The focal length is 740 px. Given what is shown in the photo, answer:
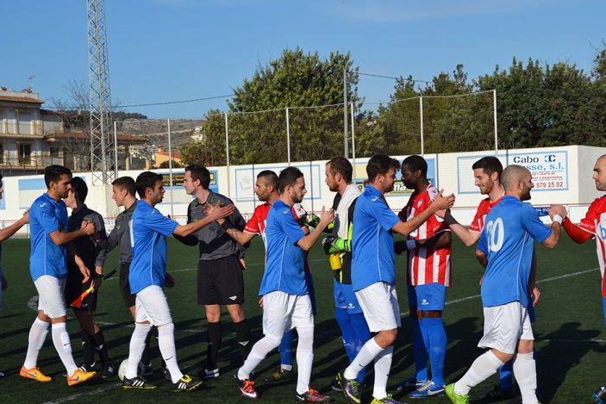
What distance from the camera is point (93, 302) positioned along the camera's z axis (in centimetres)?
783

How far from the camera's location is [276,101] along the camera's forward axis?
53573 mm

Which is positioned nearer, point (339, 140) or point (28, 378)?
point (28, 378)

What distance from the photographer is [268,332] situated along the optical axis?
6.26 metres

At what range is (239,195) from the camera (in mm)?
34639

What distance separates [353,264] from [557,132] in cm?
4319

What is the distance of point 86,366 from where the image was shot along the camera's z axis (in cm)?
770

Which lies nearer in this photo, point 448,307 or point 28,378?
point 28,378

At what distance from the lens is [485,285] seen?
559 centimetres

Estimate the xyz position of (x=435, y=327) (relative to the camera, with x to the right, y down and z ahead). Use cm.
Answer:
(115, 109, 645)

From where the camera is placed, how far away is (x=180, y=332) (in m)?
10.1

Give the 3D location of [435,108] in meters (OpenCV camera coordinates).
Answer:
(5.57, -3.91, 31.25)

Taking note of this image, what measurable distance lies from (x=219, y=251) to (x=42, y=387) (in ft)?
7.04

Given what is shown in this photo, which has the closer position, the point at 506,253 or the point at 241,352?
the point at 506,253

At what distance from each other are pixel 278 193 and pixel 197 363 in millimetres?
2593

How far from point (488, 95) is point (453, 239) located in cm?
829

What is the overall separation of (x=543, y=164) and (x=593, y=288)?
17.8 m

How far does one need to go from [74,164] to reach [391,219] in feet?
217

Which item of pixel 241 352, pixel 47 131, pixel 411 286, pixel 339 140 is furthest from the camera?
pixel 47 131

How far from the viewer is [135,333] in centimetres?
687

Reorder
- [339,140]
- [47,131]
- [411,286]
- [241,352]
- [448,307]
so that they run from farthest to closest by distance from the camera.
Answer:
[47,131] > [339,140] > [448,307] > [241,352] > [411,286]

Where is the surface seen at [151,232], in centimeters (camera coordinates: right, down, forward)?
(-138, 28, 677)

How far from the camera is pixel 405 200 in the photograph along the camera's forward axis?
3181 cm
